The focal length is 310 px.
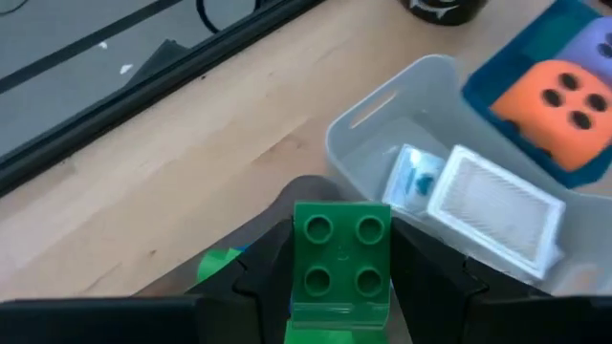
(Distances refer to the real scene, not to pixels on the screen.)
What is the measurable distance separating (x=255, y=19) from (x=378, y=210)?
31.3cm

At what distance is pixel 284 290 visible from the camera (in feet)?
0.274

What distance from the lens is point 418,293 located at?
0.258ft

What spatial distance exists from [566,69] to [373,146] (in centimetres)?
16.6

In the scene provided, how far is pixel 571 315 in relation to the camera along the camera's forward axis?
3.8cm

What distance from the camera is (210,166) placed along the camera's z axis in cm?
29.3

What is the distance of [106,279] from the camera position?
25.2 cm

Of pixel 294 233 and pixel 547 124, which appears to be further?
pixel 547 124

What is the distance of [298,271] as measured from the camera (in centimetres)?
9.8

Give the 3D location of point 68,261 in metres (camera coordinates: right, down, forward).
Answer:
(-0.201, 0.072, 0.257)

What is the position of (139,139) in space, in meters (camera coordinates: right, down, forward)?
(-0.165, -0.036, 0.300)

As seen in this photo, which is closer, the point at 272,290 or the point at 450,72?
the point at 272,290

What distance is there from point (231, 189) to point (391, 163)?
0.152 m

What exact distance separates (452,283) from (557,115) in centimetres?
24.4

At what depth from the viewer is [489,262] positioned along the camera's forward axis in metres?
0.225

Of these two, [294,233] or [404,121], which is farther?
[404,121]

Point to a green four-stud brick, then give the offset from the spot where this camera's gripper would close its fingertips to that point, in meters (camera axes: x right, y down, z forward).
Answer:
(340, 250), offset (0.000, 0.005, -0.011)

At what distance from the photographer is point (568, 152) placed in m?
0.232
